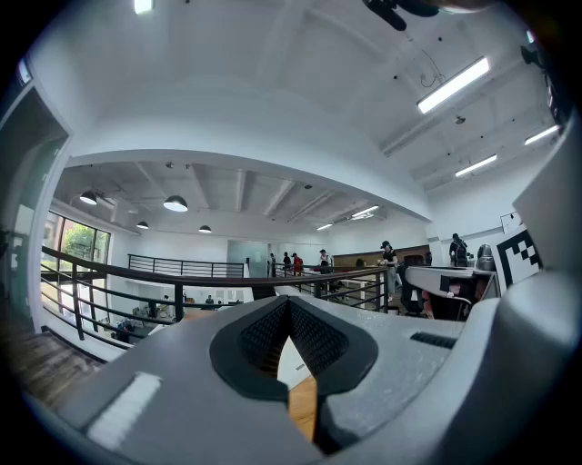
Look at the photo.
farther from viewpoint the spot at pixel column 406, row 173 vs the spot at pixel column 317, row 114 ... The spot at pixel column 406, row 173.
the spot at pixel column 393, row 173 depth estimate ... 2.7 m.
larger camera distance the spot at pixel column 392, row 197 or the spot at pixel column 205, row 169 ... The spot at pixel column 205, row 169.
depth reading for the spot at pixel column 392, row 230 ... 5.3 m.
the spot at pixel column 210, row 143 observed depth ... 1.2 m.
